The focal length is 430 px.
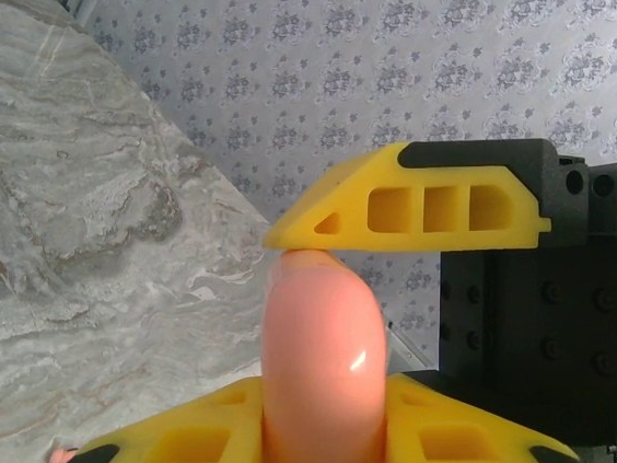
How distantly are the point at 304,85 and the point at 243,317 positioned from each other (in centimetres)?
38.6

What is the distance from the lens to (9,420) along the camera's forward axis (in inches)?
12.63

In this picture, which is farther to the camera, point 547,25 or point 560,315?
point 547,25

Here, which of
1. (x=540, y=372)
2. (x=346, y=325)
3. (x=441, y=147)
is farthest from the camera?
(x=540, y=372)

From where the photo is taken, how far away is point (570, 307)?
0.114 m

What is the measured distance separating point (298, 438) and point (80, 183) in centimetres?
52.1

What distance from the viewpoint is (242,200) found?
2.357 feet

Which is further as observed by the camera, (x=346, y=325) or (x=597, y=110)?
(x=597, y=110)

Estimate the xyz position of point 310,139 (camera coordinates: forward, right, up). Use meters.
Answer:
(0.733, 0.003, 0.156)

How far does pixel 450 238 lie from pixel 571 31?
2.080ft

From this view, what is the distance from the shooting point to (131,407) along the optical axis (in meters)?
0.388

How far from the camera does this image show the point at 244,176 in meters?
0.796

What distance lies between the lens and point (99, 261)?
1.505 ft

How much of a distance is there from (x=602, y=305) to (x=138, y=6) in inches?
32.62

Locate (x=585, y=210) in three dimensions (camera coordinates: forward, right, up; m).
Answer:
(0.107, 0.070, 0.005)

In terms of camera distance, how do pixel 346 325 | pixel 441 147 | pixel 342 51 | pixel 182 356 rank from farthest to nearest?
pixel 342 51
pixel 182 356
pixel 441 147
pixel 346 325

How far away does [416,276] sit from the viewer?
2.521 ft

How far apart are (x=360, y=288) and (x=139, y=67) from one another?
0.829 m

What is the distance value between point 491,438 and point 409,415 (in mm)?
13

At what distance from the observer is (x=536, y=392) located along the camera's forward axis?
0.125 meters

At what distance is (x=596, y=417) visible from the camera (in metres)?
0.107

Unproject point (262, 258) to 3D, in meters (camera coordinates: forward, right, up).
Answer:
(0.659, -0.071, -0.042)

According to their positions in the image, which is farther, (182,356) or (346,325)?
(182,356)
